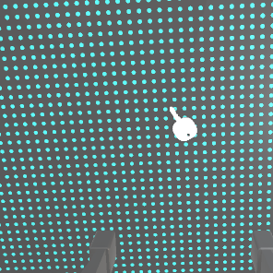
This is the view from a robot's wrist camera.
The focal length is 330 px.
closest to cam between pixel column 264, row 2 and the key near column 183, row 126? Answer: Pixel column 264, row 2.
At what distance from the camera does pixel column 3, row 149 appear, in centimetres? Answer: 44.8 centimetres.
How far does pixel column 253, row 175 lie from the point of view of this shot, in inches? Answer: 16.4 inches.
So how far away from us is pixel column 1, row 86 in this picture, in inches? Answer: 16.5 inches.
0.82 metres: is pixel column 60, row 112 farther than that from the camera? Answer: No.
